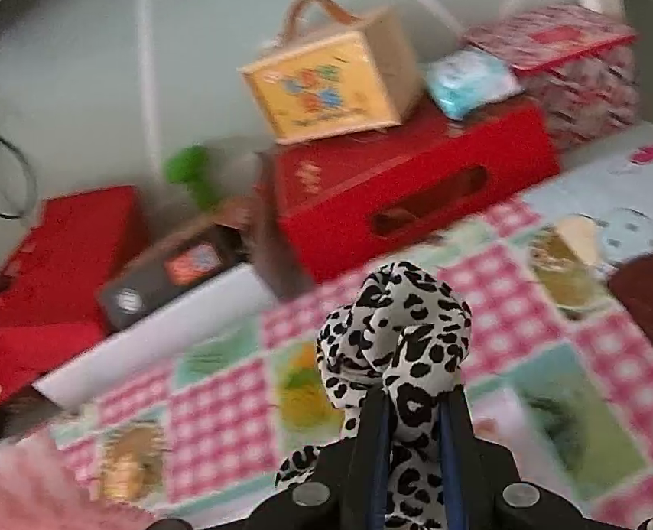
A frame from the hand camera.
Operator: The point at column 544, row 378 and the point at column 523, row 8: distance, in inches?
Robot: 25.2 inches
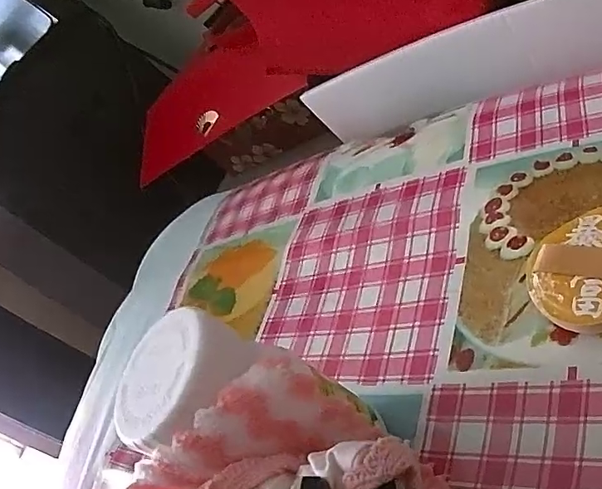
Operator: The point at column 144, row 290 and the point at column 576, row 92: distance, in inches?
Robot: 15.8 inches
